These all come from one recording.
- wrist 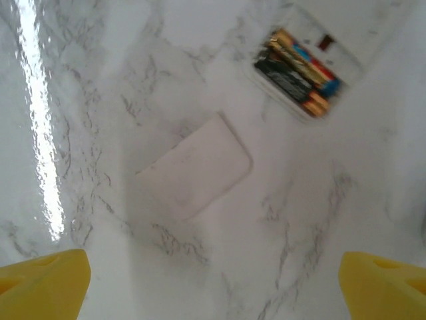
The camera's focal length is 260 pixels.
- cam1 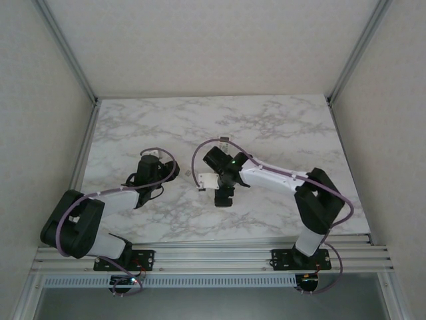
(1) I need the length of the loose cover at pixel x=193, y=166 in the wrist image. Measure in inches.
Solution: 2.1 inches end to end.
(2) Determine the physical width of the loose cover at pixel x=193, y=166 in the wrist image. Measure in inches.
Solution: I'd say 1.5 inches.
